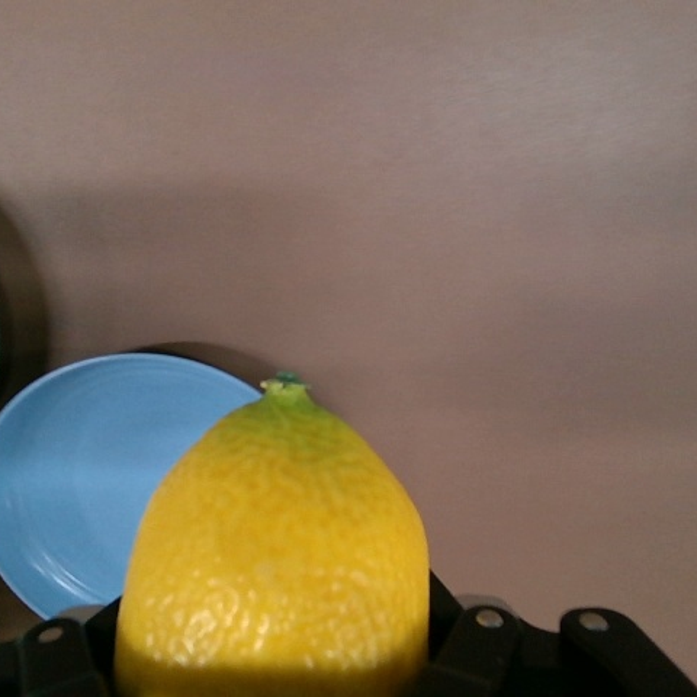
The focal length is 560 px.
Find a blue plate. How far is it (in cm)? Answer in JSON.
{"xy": [76, 456], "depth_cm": 31.6}
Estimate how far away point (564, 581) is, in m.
0.362
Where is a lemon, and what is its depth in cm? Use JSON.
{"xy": [279, 569], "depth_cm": 8.6}
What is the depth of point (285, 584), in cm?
8.5
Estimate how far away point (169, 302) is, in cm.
30.0
